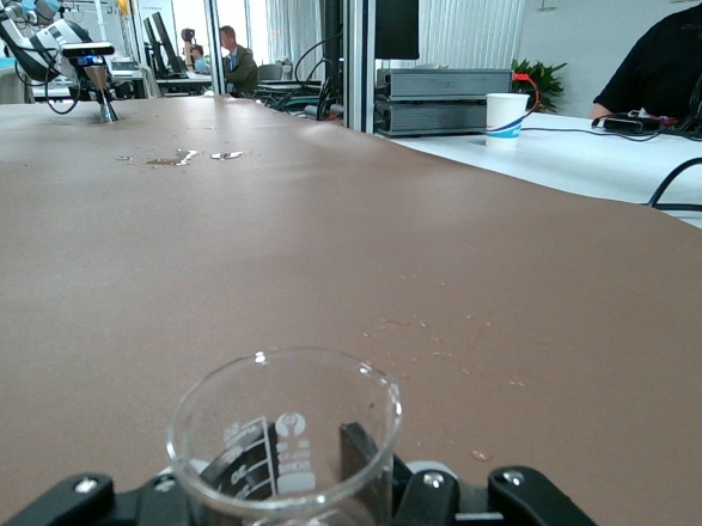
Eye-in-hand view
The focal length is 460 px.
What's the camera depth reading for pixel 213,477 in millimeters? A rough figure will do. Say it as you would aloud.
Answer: one hundred fifteen millimetres
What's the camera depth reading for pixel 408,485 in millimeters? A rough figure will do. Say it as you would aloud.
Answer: one hundred ten millimetres
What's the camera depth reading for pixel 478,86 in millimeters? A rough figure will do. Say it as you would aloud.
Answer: eight hundred ninety millimetres
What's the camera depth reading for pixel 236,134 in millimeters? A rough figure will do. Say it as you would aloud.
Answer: eight hundred fifty-six millimetres
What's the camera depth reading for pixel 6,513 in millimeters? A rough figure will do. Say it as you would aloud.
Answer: one hundred forty millimetres
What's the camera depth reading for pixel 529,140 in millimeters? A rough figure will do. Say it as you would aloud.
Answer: eight hundred sixty-six millimetres
